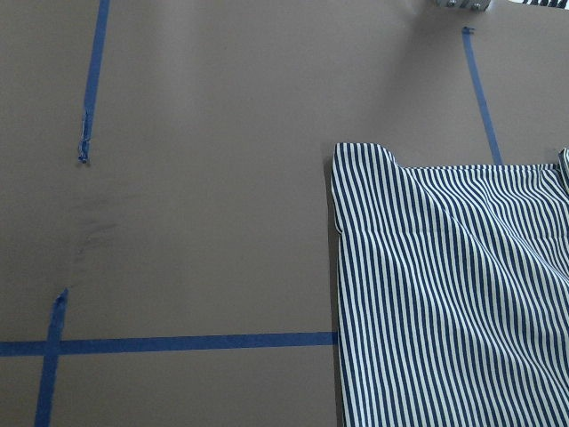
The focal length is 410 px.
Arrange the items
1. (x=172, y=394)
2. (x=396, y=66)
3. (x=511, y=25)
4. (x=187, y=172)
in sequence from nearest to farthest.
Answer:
1. (x=172, y=394)
2. (x=187, y=172)
3. (x=396, y=66)
4. (x=511, y=25)

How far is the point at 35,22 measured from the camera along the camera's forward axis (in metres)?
0.393

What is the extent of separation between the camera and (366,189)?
1.253 feet

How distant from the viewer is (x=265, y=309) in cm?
33.0

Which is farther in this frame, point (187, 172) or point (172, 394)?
point (187, 172)

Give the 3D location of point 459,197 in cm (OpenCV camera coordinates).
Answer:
(16.7, -1.8, 39.6)

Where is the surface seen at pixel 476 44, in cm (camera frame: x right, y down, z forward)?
(22.2, -19.8, 47.8)

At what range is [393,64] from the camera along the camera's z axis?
1.466 ft

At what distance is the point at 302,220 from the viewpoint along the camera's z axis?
14.32 inches

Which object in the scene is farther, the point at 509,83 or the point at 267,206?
the point at 509,83

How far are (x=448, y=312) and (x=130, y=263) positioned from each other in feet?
0.871

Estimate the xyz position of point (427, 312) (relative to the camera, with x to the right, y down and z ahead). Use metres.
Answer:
(0.119, 0.081, 0.347)

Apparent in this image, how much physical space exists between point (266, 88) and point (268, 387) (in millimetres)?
273

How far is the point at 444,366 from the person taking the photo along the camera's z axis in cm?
33.4

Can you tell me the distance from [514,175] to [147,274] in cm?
36.3

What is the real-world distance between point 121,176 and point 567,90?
495 mm

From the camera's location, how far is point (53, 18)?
1.308ft

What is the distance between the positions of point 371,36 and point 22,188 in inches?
14.74

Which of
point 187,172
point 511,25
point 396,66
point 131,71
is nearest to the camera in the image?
point 187,172

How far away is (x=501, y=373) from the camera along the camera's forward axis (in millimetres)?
338

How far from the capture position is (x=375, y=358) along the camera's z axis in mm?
328

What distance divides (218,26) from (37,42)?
172mm

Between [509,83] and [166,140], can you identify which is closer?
[166,140]
